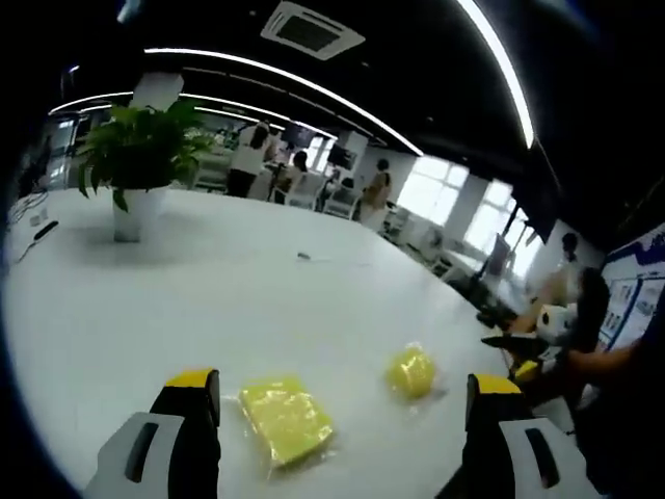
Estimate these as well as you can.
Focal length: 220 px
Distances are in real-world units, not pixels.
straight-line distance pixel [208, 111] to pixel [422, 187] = 620 cm.
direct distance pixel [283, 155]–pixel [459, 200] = 391 cm.
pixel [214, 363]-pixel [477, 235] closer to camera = Pixel [214, 363].
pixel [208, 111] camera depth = 392 cm.
